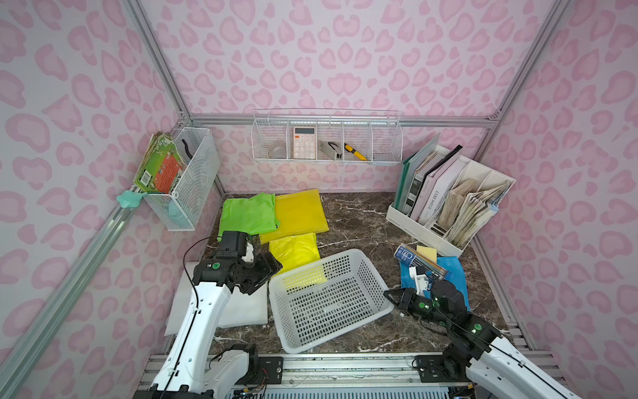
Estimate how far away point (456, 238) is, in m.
0.991
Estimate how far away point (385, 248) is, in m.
1.026
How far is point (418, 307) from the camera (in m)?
0.674
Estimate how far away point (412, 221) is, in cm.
101.0
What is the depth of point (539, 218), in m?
0.816
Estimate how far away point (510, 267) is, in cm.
94.4
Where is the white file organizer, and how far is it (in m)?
(439, 189), 0.907 m
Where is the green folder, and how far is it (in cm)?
(410, 164), 88.2 cm
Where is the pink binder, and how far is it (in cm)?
(439, 184), 90.3 cm
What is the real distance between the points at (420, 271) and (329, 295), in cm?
33.0
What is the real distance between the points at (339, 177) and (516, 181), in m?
0.698
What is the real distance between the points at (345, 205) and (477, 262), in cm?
59.4
